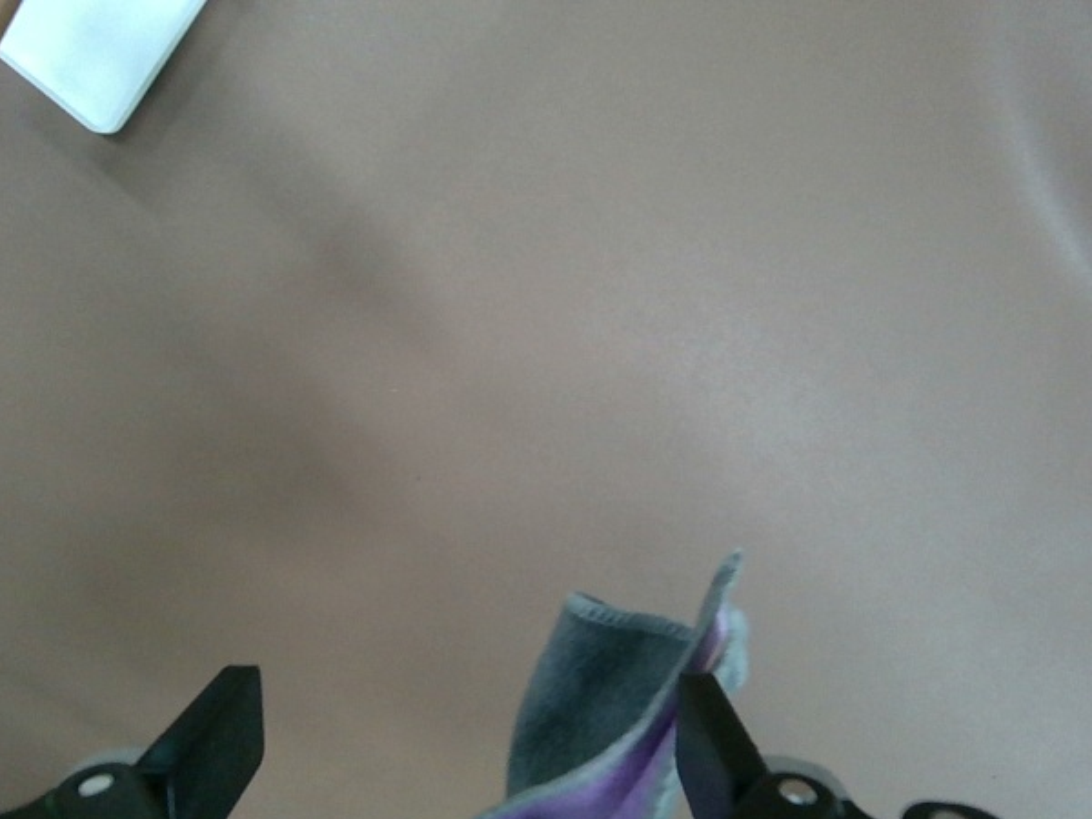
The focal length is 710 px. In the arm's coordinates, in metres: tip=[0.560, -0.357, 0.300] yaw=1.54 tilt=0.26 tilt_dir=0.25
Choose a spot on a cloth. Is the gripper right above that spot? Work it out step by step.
Cloth: pixel (576, 783)
Where the gripper would land: (462, 384)
Error right in the picture ≈ 0.026 m
Error up in the picture ≈ -0.027 m
Picture right, in the arm's axes = (cos(yaw), sin(yaw)) = (cos(1.54), sin(1.54)) = (0.031, 1.000)
Picture up, in the arm's axes = (-sin(yaw), cos(yaw)) = (-1.000, 0.031)
Move = error right × picture right + error up × picture up = 0.026 × (0.031, 1.000) + (-0.027) × (-1.000, 0.031) = (0.028, 0.025) m
Goal = tip + move = (0.560, -0.357) + (0.028, 0.025) = (0.588, -0.332) m
Length of the move = √(0.028² + 0.025²) = 0.038 m
Lined up (within 0.02 m)? 0.038 ≥ 0.02, so no
